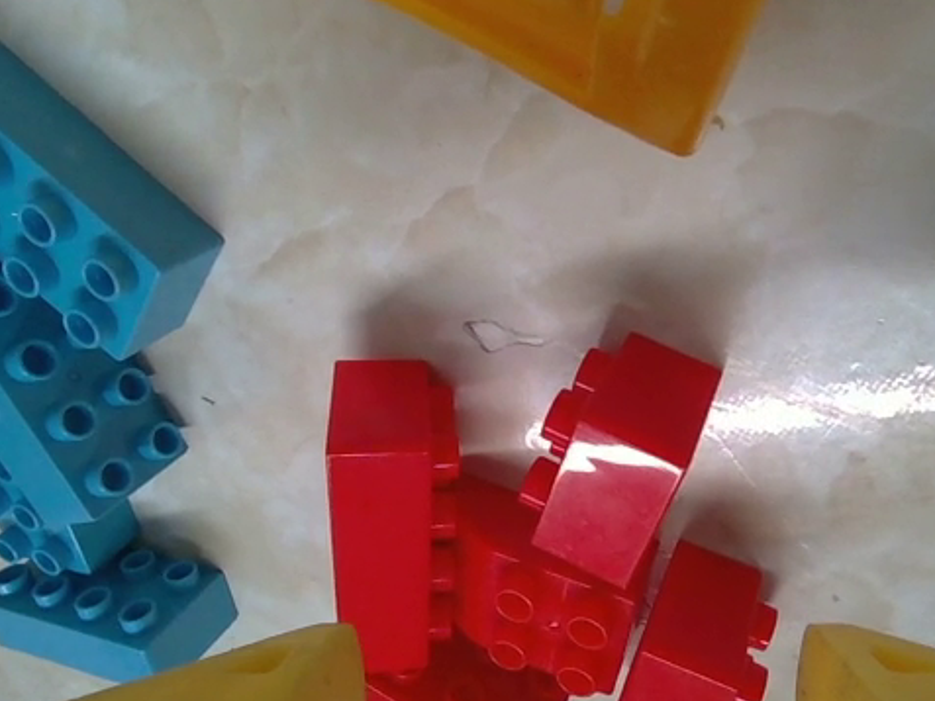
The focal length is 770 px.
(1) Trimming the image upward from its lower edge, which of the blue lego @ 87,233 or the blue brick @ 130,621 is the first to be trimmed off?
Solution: the blue brick
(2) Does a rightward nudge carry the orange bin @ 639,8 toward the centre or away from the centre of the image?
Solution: away from the centre
